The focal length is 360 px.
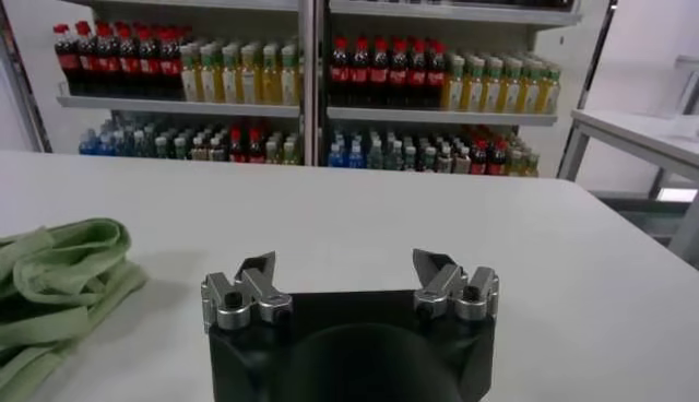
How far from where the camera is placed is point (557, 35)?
1426mm

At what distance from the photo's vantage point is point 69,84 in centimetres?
133.4

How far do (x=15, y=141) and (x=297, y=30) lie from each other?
1.820 m

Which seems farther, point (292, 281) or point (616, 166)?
point (616, 166)

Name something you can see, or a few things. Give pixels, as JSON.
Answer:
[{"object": "shirt", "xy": [55, 273]}]

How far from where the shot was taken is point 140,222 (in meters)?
0.424

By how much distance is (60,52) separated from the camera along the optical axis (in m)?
1.277

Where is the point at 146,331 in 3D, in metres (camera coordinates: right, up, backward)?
(-0.162, -0.099, -0.283)

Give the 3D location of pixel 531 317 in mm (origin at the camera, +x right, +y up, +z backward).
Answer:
(158, -99, -319)

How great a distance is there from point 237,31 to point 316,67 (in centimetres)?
58.9

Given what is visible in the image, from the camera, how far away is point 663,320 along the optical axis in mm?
324

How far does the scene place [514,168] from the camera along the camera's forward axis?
4.756 feet

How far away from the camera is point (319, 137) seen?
1.318m

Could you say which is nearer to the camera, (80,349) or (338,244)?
(80,349)

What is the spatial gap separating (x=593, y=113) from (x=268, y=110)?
1126 millimetres

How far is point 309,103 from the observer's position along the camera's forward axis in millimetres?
1232

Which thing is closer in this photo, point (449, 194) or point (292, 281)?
point (292, 281)

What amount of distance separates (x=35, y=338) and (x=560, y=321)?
0.410 metres
